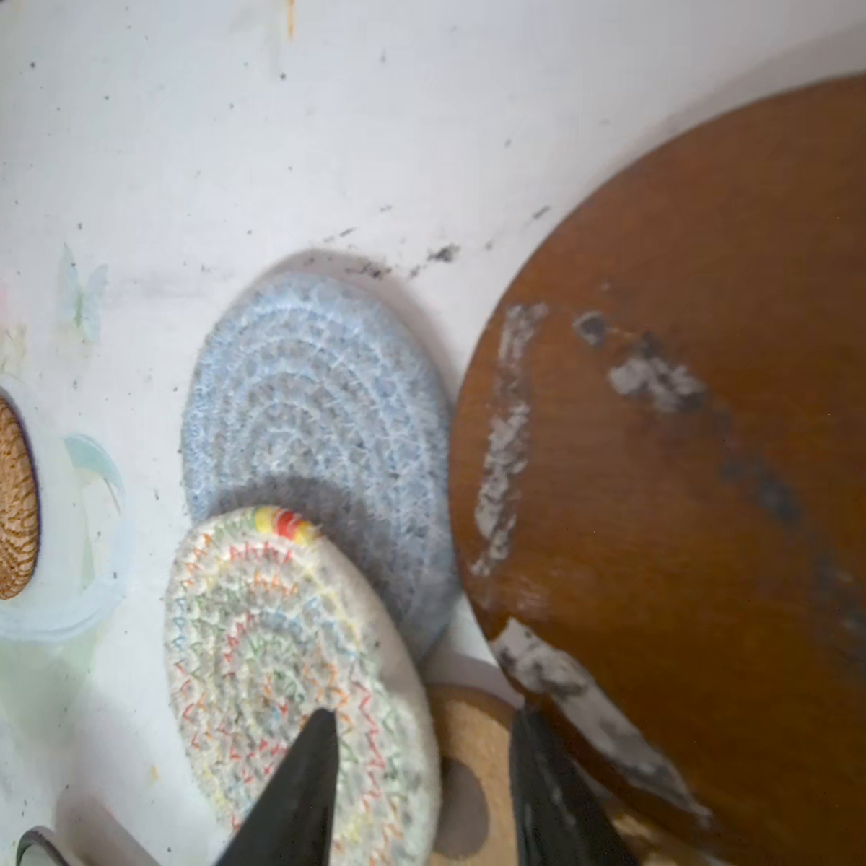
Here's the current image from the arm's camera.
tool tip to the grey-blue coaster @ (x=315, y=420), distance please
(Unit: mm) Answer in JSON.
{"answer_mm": 75}
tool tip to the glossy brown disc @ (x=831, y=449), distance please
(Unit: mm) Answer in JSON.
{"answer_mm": 82}
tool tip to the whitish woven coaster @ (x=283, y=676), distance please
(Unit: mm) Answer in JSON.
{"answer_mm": 53}
